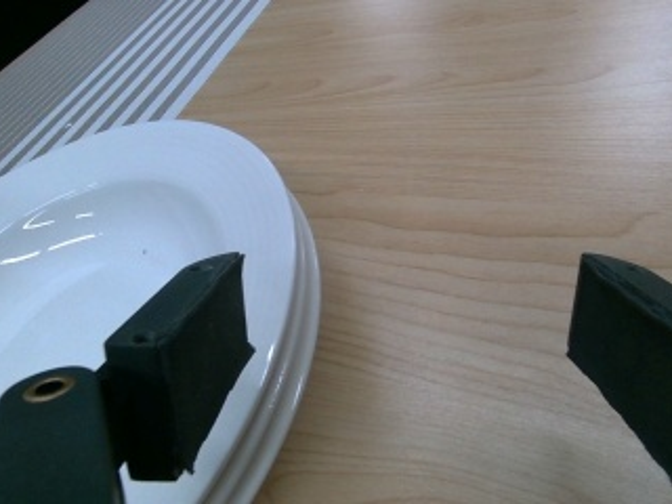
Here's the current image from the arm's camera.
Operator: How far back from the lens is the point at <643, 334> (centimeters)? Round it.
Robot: about 7 centimeters
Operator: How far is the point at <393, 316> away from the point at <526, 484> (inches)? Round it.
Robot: about 3 inches
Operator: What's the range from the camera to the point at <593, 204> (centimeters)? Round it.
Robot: about 17 centimeters
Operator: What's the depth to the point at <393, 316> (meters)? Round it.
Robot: about 0.17 meters
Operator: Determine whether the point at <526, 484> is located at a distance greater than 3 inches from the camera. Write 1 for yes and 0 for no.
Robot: 1
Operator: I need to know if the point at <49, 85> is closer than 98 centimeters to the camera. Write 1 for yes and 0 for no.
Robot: 1
